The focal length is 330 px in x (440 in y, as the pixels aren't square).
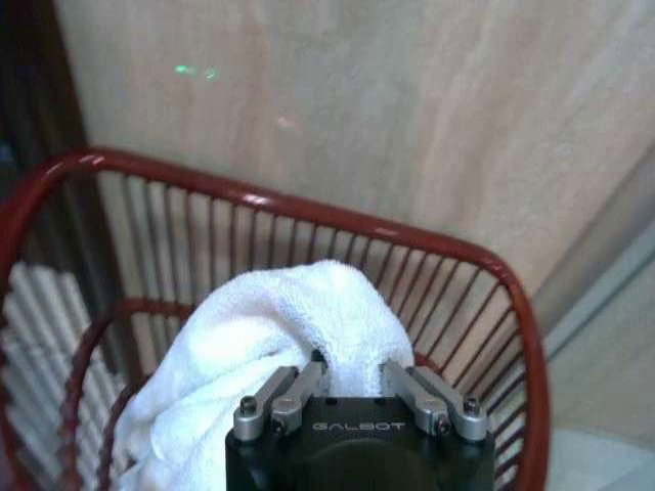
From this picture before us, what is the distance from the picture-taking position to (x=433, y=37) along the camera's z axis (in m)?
0.246

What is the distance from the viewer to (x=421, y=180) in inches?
12.07

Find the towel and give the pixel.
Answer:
(268, 354)

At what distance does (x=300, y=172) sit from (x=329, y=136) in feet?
0.125

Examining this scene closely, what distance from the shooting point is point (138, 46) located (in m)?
0.267

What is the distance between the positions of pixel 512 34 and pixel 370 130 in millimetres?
116

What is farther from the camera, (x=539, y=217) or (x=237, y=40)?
(x=539, y=217)

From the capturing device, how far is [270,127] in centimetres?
29.1

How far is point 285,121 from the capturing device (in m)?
0.288

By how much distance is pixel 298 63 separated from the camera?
0.867 feet

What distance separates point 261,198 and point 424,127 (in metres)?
0.145

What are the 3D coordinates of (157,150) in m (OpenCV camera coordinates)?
(-0.158, -0.069, 0.302)

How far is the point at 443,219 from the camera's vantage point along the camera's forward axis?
0.321 metres

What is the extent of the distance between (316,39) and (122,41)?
0.157 metres

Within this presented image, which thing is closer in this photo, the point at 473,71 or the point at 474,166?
the point at 473,71

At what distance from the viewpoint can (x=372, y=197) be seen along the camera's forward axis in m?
0.319

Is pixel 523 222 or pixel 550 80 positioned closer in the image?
pixel 550 80

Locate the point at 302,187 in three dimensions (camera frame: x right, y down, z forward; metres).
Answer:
(-0.027, -0.046, 0.318)
